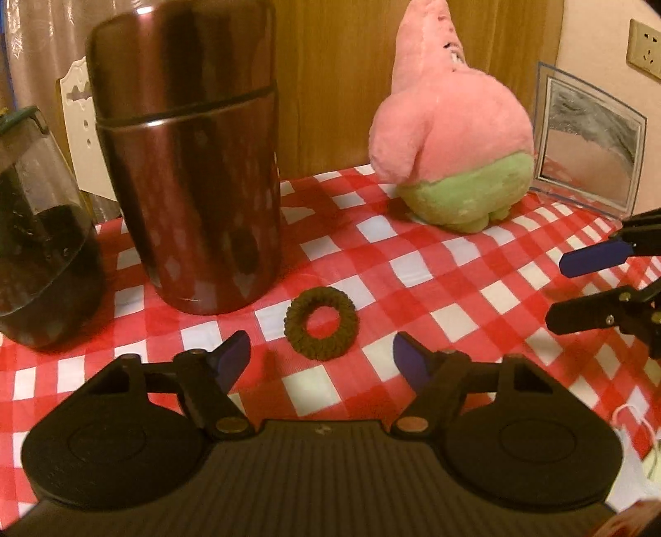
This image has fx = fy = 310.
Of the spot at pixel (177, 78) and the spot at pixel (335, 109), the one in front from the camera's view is the spot at pixel (177, 78).
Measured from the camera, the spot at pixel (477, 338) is 0.19 metres away.
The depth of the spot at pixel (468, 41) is 0.28 metres.
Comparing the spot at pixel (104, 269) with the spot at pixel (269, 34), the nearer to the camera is the spot at pixel (269, 34).
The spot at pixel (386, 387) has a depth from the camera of 0.17 metres.
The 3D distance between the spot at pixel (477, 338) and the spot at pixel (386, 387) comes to 0.07 metres.
